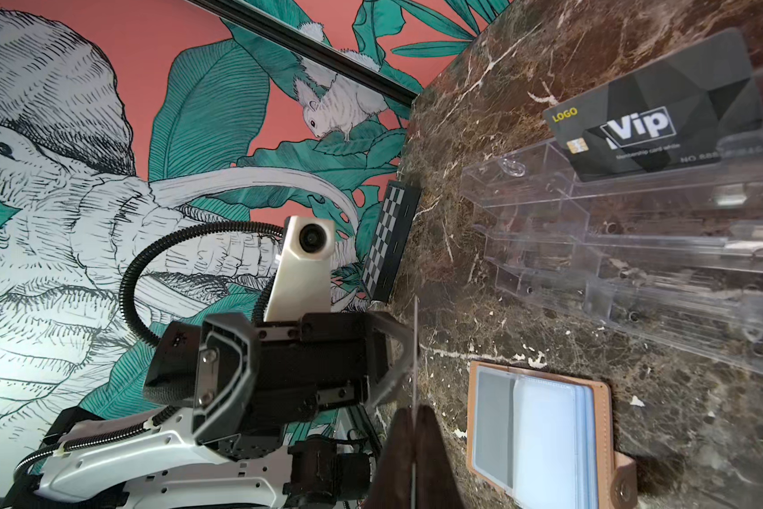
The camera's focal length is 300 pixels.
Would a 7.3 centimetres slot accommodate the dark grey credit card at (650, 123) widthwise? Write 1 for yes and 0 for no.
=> 1
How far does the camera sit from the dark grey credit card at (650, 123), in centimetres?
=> about 14.4 centimetres
